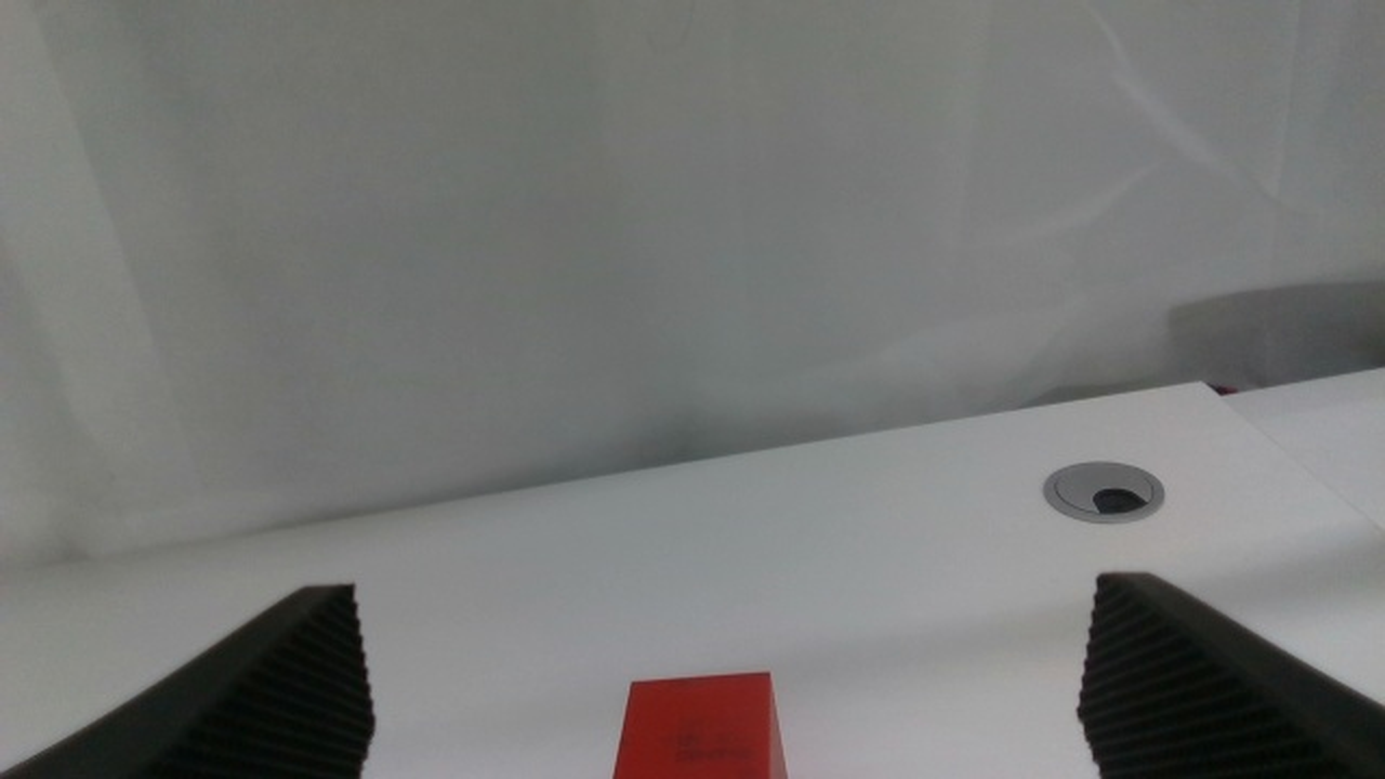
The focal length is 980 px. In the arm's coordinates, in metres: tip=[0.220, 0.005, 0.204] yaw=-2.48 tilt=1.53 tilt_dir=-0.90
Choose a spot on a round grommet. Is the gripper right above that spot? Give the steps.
Round grommet: pixel (1102, 492)
Spot straight below the gripper: below the picture
Error right in the picture ≈ 0.178 m
Error up in the picture ≈ 0.353 m
Picture right, in the arm's axes = (cos(yaw), sin(yaw)) = (cos(-2.48), sin(-2.48)) = (-0.789, -0.614)
Picture up, in the arm's axes = (-sin(yaw), cos(yaw)) = (0.614, -0.789)
Move = error right · picture right + error up · picture up = 0.178 · (-0.789, -0.614) + 0.353 · (0.614, -0.789) = (0.076, -0.388) m
New position = tip + move = (0.220, 0.005) + (0.076, -0.388) = (0.296, -0.383) m
Length of the move = √(0.076² + (-0.388)²) = 0.395 m
Lined up (within 0.02 m)? 0.395 ≥ 0.02, so no
